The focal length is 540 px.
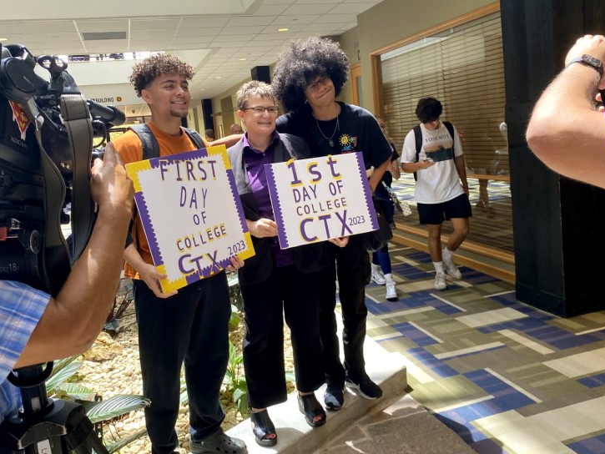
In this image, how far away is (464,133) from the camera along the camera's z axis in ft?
18.1

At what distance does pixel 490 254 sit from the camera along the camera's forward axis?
5067 mm

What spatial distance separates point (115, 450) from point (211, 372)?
0.49m

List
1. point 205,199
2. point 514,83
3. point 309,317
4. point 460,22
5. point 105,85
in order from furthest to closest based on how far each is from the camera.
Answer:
point 105,85 → point 460,22 → point 514,83 → point 309,317 → point 205,199

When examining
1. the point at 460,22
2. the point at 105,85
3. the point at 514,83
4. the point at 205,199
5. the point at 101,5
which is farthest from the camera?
the point at 105,85

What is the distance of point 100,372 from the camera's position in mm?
3511

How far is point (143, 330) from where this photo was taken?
2.00m

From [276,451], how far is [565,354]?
1.96 meters

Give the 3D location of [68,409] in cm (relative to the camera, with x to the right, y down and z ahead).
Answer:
(-45, 35, 105)

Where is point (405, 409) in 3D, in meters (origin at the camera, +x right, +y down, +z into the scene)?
(0.53, 0.93, 2.71)

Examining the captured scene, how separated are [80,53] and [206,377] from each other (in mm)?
9796

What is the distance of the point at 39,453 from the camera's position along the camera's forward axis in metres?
0.97

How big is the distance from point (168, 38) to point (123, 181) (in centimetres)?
916

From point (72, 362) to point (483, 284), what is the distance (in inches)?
138

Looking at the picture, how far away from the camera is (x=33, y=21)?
7256 mm

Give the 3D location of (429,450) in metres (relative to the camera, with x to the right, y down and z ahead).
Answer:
(0.56, 0.98, 2.35)

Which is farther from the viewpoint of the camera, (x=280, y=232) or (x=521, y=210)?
(x=521, y=210)

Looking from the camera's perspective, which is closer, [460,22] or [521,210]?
[521,210]

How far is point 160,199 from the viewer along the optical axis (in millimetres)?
1811

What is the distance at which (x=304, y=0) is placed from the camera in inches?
282

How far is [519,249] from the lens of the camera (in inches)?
162

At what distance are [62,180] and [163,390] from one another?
4.16 ft

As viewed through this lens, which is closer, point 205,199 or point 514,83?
point 205,199
